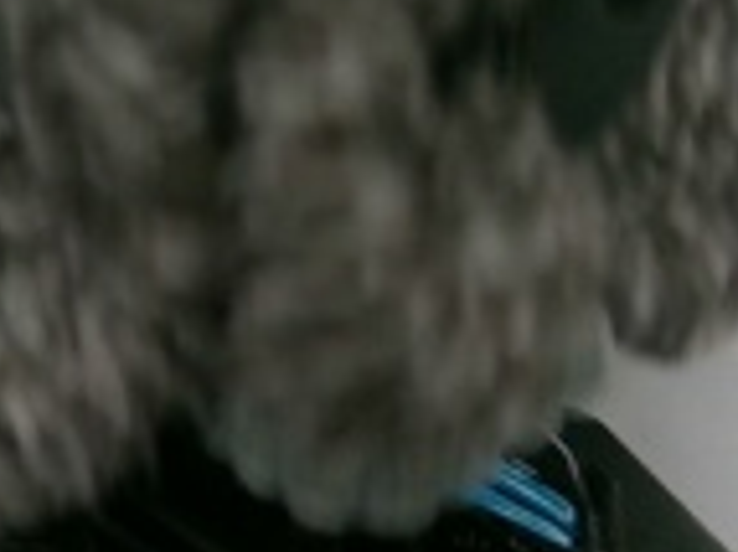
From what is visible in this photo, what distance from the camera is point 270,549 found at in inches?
2.73

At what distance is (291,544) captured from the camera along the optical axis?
0.070 metres

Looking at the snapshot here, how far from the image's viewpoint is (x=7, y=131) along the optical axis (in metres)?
0.054

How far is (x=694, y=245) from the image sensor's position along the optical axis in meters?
0.076

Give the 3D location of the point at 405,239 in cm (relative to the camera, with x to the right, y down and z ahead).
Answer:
(0.1, -0.2, 5.1)

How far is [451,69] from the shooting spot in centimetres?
5.6

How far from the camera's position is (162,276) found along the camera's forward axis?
51mm

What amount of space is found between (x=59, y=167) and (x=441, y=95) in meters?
0.018

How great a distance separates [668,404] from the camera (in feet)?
0.513

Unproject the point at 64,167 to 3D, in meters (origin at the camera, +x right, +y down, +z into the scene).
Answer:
(-0.014, -0.005, 0.052)

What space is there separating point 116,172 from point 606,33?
0.98 inches

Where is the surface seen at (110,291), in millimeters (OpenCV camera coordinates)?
(-12, 1, 51)

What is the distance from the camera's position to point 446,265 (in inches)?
2.05

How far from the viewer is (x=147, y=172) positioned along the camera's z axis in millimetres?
51
